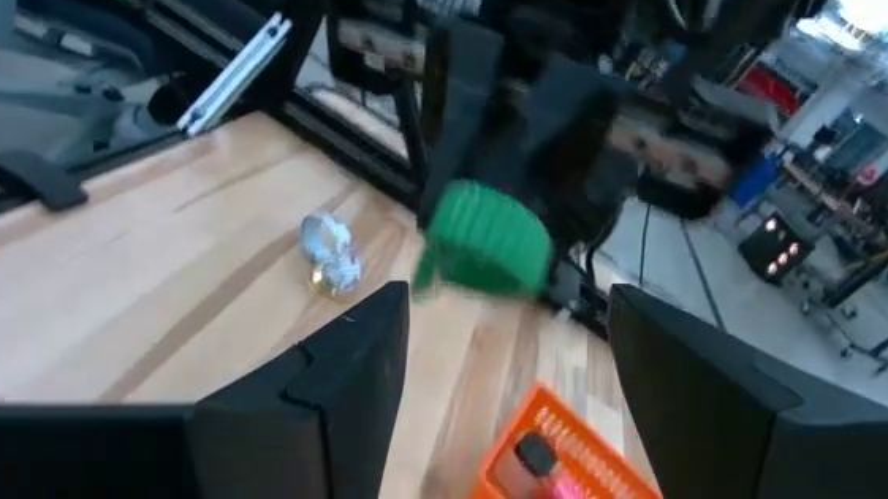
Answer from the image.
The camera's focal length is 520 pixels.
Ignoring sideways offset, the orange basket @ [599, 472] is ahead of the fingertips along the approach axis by 8 inches.
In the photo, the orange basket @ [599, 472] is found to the right of the gripper.
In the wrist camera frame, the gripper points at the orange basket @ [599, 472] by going down.
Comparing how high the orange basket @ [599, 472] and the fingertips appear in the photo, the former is lower.
